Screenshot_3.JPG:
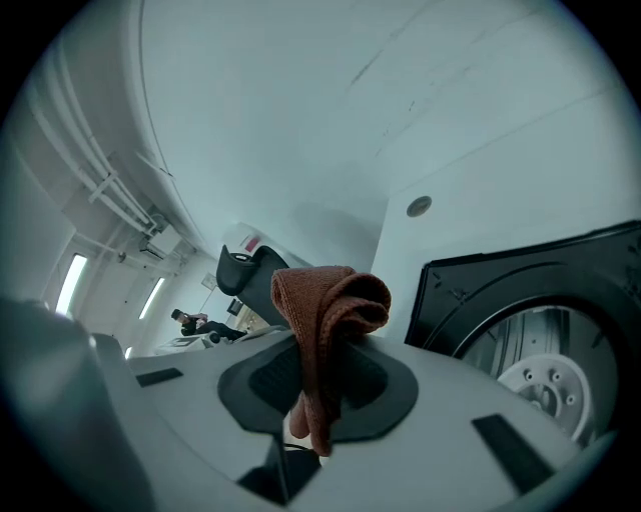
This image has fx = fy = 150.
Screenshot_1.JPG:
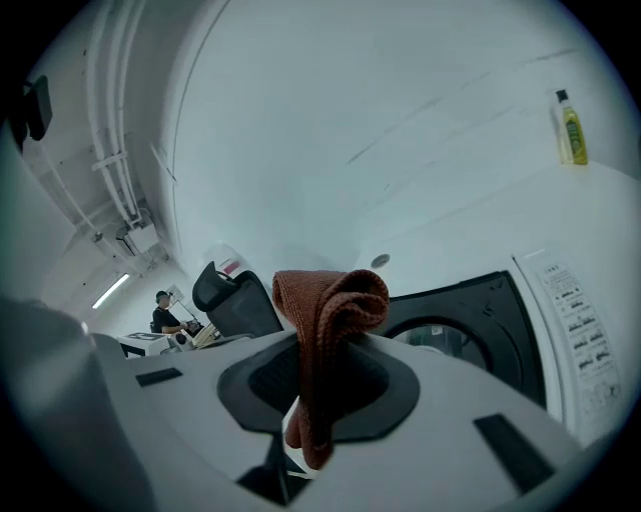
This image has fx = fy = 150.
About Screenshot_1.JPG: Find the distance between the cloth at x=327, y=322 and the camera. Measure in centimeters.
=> Roughly 8.1 cm from the viewpoint.
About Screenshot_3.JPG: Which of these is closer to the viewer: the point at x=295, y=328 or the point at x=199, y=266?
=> The point at x=295, y=328, it seems.
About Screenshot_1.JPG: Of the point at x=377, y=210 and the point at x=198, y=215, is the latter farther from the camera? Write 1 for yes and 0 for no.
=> 1
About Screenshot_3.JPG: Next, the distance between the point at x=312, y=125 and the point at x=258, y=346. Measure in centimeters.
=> Roughly 51.7 cm in a straight line.
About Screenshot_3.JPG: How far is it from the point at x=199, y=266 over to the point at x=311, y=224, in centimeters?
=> About 486.9 cm.
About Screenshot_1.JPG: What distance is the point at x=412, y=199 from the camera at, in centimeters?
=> Depth: 42.5 cm.
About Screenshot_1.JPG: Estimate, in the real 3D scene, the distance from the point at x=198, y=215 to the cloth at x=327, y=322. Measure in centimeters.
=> Estimated: 159.7 cm.
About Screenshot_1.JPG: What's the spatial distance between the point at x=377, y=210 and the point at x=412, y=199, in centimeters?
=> It comes to 12.3 cm.
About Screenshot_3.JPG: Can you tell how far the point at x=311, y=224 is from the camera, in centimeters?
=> Around 79.0 cm.
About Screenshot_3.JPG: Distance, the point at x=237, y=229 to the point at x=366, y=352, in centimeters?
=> Looks like 133.1 cm.
